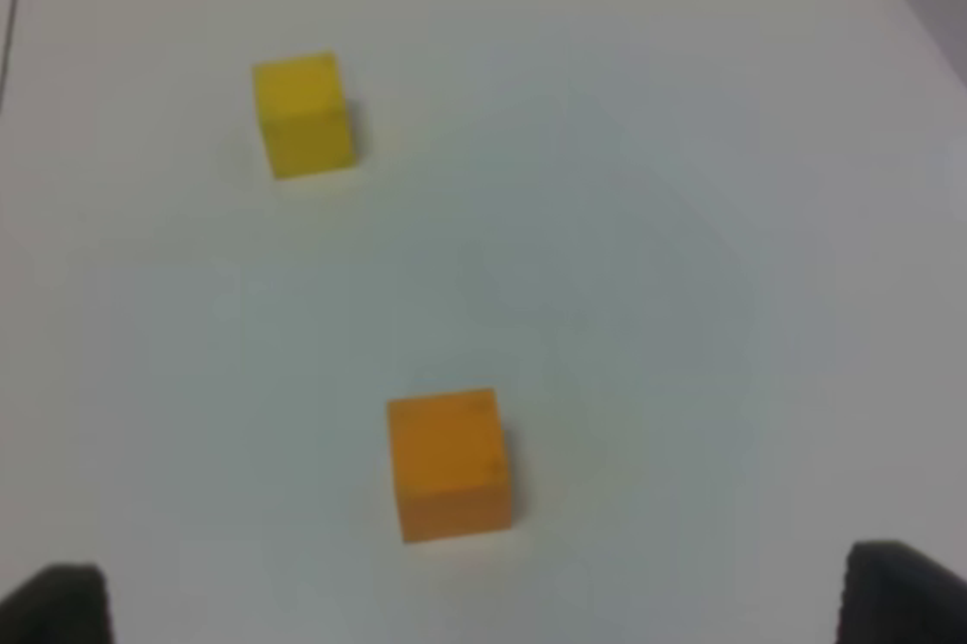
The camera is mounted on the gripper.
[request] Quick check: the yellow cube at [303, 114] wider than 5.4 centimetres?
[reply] nope
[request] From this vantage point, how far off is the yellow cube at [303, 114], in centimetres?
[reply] approximately 42.0 centimetres
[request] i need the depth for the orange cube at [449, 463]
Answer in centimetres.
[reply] approximately 32.3 centimetres
